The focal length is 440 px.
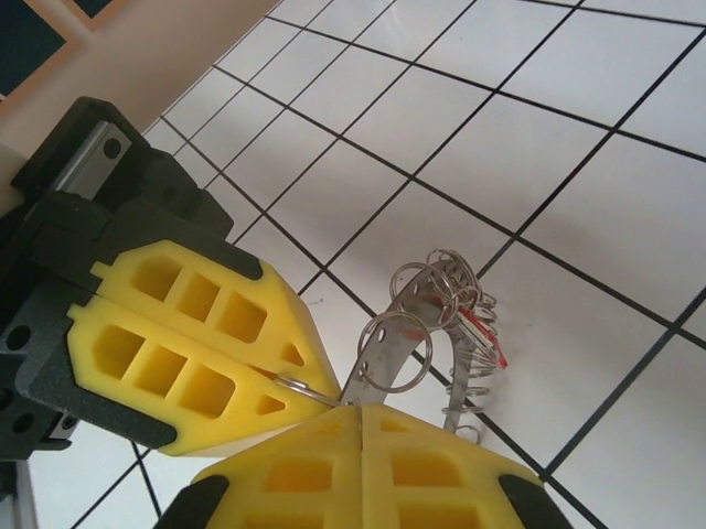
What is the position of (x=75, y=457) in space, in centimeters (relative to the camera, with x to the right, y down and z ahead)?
(-22.8, 15.5, 35.4)

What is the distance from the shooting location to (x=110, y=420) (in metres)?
0.098

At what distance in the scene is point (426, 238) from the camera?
311 mm

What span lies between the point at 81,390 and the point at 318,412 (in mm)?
54

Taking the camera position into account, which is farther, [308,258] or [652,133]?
[308,258]

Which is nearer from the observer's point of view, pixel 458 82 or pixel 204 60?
pixel 458 82

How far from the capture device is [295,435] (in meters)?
0.076

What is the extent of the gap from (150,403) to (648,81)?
355mm

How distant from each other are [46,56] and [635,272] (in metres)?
0.684

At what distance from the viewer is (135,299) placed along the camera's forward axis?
10.4cm

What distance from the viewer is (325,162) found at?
1.301ft

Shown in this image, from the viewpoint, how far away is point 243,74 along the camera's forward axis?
544 mm

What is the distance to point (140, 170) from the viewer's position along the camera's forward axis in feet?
0.468

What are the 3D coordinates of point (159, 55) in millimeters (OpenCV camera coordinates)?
(-275, -303, 614)

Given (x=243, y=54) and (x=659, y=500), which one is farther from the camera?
(x=243, y=54)

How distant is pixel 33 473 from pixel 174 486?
0.529 ft

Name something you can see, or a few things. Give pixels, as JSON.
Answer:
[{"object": "keyring", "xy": [446, 314]}, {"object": "key", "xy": [485, 332]}]

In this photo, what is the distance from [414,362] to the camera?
0.271 metres
